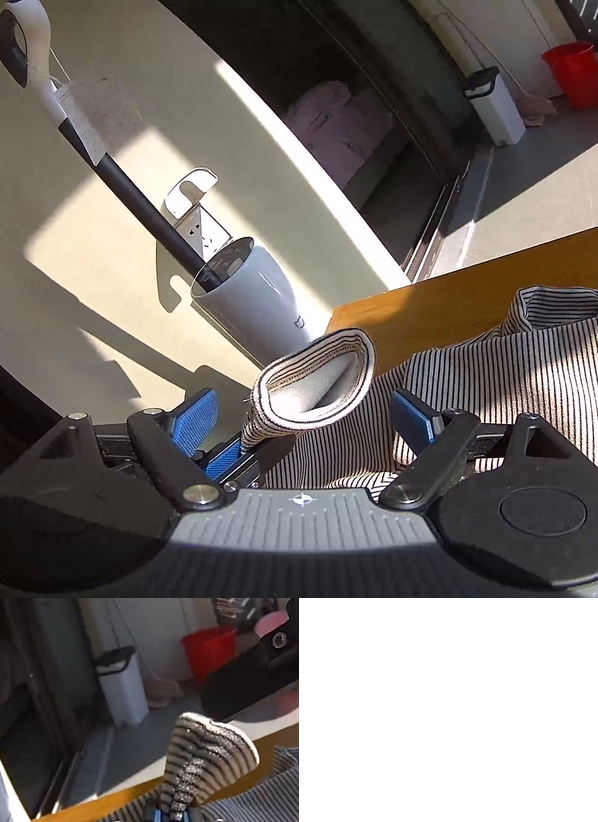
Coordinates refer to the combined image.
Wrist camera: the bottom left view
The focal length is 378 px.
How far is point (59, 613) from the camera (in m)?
2.284
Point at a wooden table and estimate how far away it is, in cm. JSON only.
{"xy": [88, 810], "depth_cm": 41.5}
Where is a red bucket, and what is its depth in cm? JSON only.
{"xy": [210, 651], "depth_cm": 219.2}
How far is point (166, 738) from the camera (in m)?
1.841
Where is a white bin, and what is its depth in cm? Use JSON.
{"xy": [120, 686], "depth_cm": 198.1}
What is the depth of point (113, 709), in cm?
206.8
